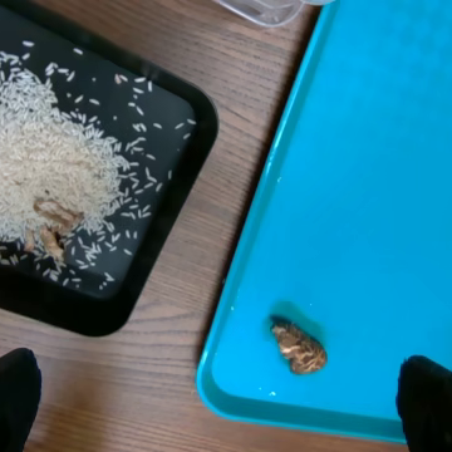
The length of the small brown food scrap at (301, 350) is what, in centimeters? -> 4.7
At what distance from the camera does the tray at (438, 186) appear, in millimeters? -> 333
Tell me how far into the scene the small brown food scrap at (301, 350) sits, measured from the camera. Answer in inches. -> 13.0
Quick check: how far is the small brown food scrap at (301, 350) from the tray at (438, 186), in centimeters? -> 17.5
